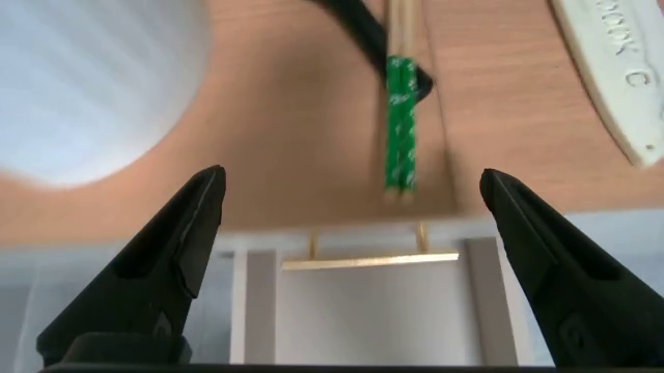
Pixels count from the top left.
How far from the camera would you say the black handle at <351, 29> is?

0.224 meters

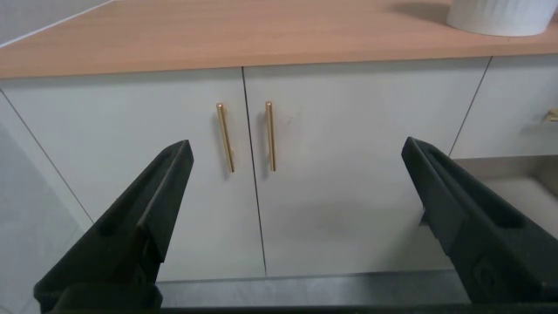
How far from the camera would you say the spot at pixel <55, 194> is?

0.613 meters

